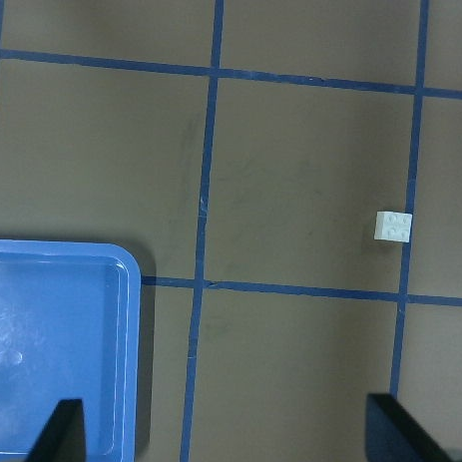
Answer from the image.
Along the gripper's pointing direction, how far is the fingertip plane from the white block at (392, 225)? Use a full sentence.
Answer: The forward offset of the white block at (392, 225) from the gripper's fingertips along the gripper's axis is 0.371 m.
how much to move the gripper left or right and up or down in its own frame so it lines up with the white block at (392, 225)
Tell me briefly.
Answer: You'd move 0.218 m to the right and 0.034 m up.
